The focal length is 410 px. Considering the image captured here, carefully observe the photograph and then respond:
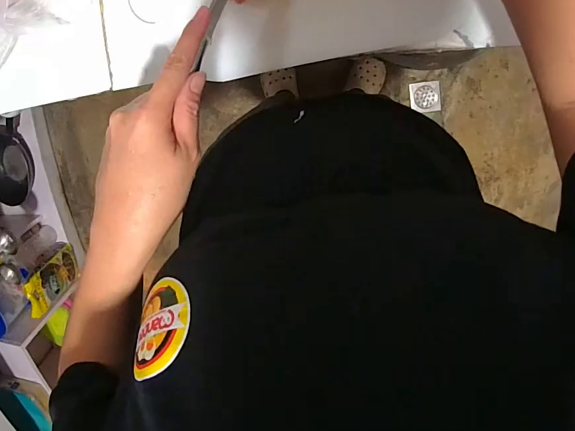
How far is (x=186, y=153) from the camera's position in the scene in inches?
10.07

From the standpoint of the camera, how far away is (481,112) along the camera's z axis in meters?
1.177

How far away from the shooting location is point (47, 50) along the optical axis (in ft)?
1.128

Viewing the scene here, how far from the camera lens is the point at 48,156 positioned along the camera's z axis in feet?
4.172

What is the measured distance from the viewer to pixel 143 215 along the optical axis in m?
0.252

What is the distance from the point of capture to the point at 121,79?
1.161 ft

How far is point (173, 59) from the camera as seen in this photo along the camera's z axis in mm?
242

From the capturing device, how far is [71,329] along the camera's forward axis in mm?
302

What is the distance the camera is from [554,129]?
0.225 metres
